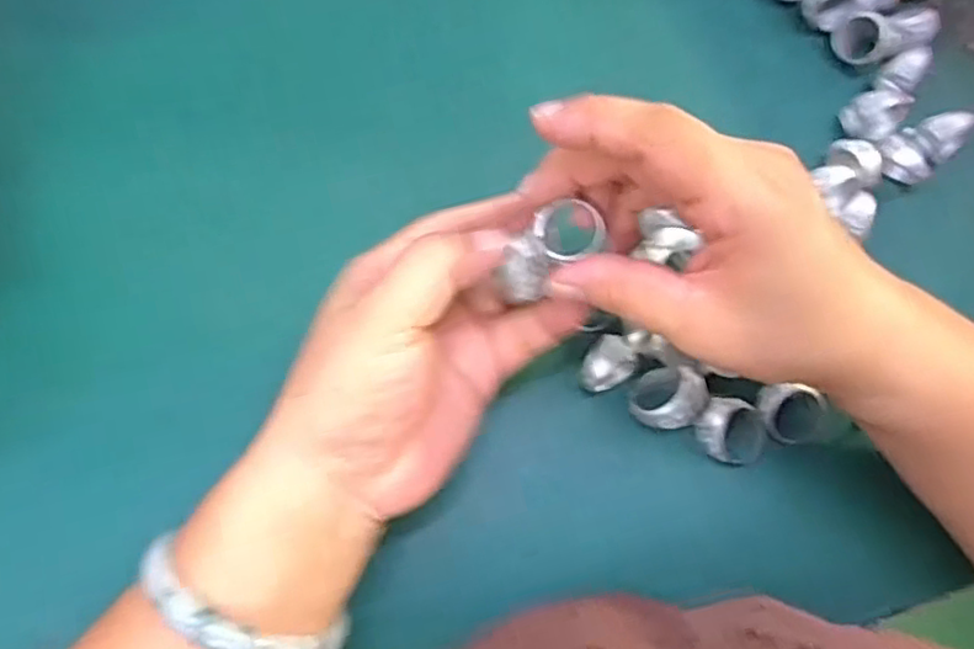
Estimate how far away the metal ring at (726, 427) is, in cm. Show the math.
Edges: (693, 431), (765, 431)
Physical size ≈ 3.0 cm
Size in pixels = 765 - 693 = 72 px
Focal length ≈ 750 px
Depth = focal length * physical size / size in pixels = 750 * 3.0 / 72 = 31.2 cm
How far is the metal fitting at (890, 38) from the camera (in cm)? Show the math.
Edges: (831, 52), (938, 11)
Physical size ≈ 5.8 cm
Size in pixels = sqrt((938 - 831)^2 + (52 - 11)^2) = 115 px
Depth = focal length * physical size / size in pixels = 750 * 5.8 / 115 = 37.8 cm
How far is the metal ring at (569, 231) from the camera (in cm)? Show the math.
Edges: (531, 231), (607, 231)
Physical size ≈ 2.6 cm
Size in pixels = 607 - 531 = 76 px
Depth = focal length * physical size / size in pixels = 750 * 2.6 / 76 = 25.7 cm
